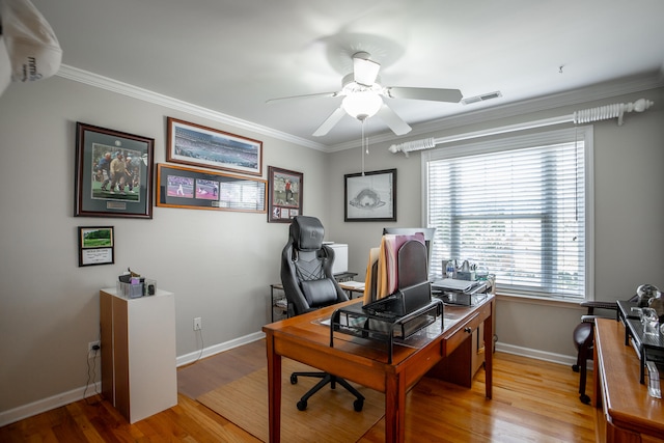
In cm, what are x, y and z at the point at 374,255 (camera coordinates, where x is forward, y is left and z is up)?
(149, -20, -16)

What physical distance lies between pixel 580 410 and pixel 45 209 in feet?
13.1

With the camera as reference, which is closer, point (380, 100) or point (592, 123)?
point (380, 100)

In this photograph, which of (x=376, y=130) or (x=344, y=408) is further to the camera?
(x=376, y=130)

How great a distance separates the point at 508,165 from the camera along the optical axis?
327 cm

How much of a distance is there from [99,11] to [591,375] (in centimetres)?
434

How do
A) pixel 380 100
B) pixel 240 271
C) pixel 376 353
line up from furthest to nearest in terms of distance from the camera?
1. pixel 240 271
2. pixel 380 100
3. pixel 376 353

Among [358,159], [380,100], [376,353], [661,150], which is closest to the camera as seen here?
[376,353]

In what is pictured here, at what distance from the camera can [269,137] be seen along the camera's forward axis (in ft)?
12.6

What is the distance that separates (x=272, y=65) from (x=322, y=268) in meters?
1.65

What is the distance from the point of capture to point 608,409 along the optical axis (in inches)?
39.9

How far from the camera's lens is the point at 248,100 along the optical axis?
2953 mm

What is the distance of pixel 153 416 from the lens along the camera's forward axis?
7.16 feet

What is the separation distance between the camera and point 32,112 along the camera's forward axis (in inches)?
87.4

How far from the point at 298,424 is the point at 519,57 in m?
2.90

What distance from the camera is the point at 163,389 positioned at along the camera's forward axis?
2.27 m

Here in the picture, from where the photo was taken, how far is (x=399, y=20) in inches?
71.6

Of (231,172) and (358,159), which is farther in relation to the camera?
(358,159)

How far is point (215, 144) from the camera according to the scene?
3.27m

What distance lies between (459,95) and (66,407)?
3.40 metres

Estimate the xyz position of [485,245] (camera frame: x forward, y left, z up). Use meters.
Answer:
(3.40, -1.63, -0.25)

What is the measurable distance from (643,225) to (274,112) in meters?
3.39

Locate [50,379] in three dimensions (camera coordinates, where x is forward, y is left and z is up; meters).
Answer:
(2.26, 1.99, -1.12)
